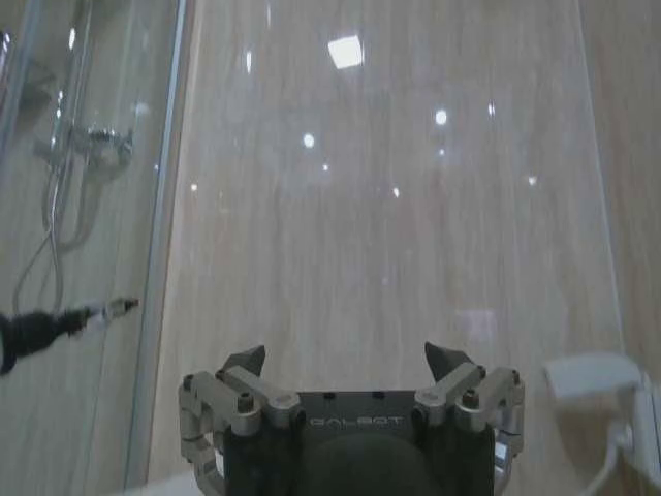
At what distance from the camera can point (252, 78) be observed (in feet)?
3.140

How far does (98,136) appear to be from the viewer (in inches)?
40.14

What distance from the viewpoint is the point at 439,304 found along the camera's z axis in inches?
26.49

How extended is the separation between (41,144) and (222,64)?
0.648m

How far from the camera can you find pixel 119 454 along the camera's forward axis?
818 millimetres

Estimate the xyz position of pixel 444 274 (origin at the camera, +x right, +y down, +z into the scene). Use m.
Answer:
(0.229, 0.033, 0.685)

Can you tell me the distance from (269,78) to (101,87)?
0.644 metres

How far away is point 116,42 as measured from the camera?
45.17 inches

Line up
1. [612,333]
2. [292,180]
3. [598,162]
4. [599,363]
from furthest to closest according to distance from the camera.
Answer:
[292,180] > [598,162] > [612,333] > [599,363]

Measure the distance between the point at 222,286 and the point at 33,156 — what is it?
86.2 centimetres

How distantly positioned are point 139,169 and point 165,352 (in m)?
0.432

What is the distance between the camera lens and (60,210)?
1098mm

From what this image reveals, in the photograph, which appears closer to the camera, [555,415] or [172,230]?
[555,415]

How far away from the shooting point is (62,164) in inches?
43.27

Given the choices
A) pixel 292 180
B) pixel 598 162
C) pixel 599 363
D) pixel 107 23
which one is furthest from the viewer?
pixel 107 23

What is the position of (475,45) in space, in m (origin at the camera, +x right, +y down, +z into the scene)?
(0.330, -0.359, 0.766)

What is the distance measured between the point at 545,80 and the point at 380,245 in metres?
0.437

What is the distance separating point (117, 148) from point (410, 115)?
894mm

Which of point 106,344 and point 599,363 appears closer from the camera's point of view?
point 599,363

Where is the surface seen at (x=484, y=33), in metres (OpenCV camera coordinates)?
(0.350, -0.379, 0.764)

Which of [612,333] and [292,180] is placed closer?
[612,333]

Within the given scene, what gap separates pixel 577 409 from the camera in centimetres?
54.8

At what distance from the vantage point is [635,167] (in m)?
0.524
